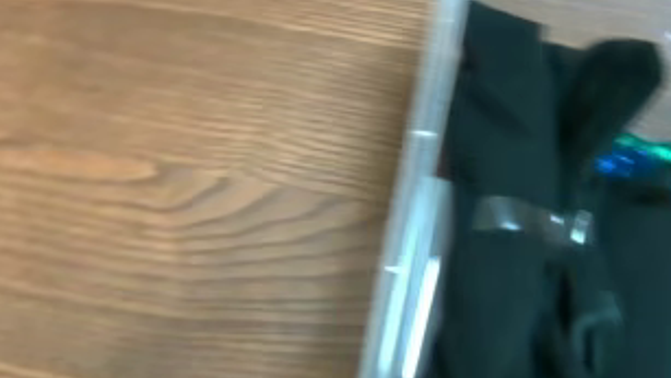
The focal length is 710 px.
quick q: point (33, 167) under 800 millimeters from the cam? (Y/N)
Y.
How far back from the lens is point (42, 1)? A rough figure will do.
That's 416 millimeters.
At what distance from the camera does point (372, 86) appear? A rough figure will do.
Close to 409 millimeters.
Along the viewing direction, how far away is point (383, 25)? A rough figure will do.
About 417 millimeters from the camera.
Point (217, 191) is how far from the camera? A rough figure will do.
I'd estimate 395 millimeters.
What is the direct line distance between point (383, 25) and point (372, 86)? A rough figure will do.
Estimated: 37 millimeters.
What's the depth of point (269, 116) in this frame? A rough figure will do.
Its depth is about 404 millimeters.
